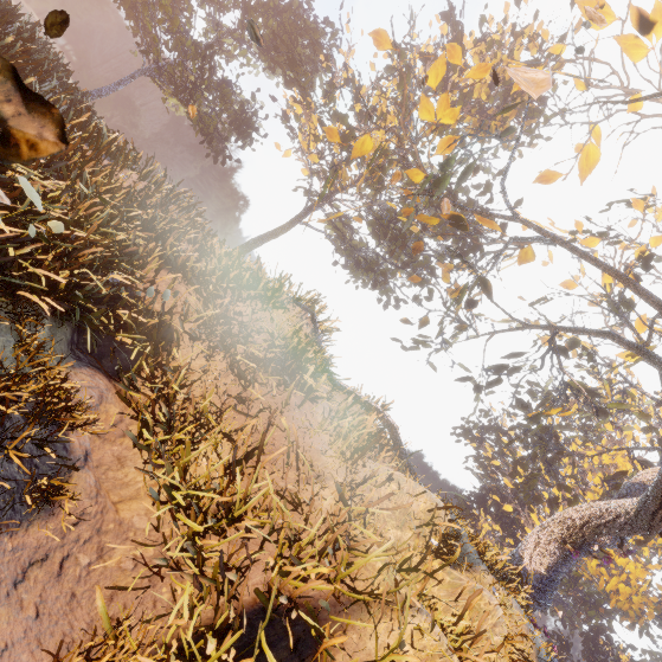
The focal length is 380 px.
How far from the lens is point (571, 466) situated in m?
32.5

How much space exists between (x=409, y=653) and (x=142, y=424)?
17.6 ft

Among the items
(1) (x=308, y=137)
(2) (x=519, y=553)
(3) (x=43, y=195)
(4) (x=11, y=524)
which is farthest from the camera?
(1) (x=308, y=137)

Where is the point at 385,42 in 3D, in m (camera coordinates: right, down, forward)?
(1.26, -6.78, 8.79)

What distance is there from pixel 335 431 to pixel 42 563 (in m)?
6.53

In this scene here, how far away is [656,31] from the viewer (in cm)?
881

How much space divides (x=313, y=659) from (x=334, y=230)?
36.3m

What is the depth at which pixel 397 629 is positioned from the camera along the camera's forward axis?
18.4ft

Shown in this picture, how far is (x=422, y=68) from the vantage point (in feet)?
95.9

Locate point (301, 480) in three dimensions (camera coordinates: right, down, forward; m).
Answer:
(-0.61, 2.97, 7.60)

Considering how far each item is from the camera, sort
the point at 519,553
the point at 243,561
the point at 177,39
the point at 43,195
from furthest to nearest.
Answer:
the point at 177,39, the point at 519,553, the point at 43,195, the point at 243,561

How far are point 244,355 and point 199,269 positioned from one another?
10.3 feet

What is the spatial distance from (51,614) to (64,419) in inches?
90.2

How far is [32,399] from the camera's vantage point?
488 centimetres

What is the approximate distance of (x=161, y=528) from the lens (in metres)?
5.75

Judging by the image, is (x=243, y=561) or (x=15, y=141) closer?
(x=15, y=141)

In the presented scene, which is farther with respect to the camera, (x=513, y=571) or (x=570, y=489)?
(x=570, y=489)

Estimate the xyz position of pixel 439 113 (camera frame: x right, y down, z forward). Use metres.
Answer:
(2.77, -5.60, 9.71)

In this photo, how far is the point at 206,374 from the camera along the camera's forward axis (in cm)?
927

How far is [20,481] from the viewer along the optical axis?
4.53 metres

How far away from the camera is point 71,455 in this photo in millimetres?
5297

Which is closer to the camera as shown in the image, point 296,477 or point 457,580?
point 296,477

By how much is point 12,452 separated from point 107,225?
218 inches
